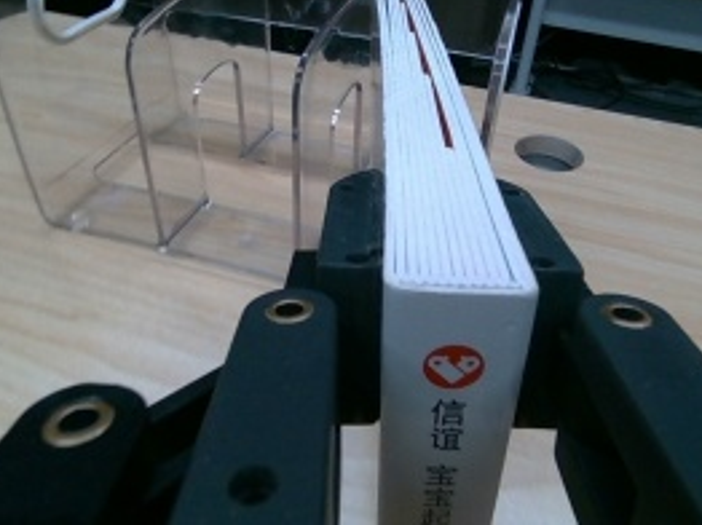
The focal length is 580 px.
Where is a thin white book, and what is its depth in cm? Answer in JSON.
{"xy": [459, 277], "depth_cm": 7.0}
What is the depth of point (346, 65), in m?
0.301
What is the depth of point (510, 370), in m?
0.073
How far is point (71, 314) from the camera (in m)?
0.286
